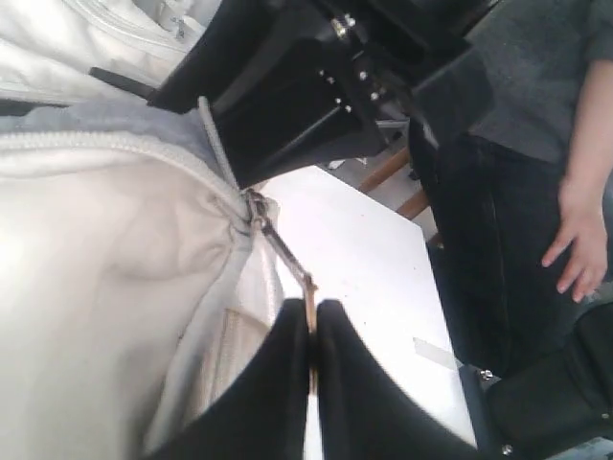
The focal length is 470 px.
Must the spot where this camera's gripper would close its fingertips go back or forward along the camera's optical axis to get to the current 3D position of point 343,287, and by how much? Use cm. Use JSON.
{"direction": "forward", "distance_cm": 34.4}

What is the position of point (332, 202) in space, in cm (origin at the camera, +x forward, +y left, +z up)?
(56.7, -3.4, 0.7)

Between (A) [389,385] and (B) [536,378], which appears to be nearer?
(A) [389,385]

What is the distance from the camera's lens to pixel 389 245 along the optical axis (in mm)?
568

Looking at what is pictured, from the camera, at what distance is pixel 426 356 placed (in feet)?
1.518

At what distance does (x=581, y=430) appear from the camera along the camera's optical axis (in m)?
0.386

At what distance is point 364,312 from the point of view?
17.89 inches

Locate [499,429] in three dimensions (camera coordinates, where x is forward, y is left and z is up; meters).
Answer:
(0.425, -0.174, -0.197)

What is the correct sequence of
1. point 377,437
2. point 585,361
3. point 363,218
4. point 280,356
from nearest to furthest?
1. point 377,437
2. point 280,356
3. point 585,361
4. point 363,218

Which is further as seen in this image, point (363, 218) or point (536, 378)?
point (363, 218)

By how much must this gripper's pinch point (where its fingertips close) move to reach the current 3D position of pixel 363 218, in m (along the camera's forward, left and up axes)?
(0.461, -0.071, 0.019)

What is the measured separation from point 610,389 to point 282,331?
373 millimetres

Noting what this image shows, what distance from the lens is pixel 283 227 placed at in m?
0.476

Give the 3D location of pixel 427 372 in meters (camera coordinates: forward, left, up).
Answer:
(0.446, -0.116, -0.154)

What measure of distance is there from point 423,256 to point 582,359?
233 mm

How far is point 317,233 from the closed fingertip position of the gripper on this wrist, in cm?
38.4

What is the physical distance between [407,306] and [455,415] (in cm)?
11.5

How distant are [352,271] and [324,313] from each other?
389 millimetres

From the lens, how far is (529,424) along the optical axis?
41.1 cm

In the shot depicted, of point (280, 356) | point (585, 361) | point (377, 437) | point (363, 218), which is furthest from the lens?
point (363, 218)

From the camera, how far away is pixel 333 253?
49.4 centimetres

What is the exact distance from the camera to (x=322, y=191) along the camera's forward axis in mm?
573

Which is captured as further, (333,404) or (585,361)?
(585,361)

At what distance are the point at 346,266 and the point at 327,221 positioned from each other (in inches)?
2.46

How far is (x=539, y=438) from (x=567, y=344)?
84 mm

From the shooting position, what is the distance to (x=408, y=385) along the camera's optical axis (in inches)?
16.49
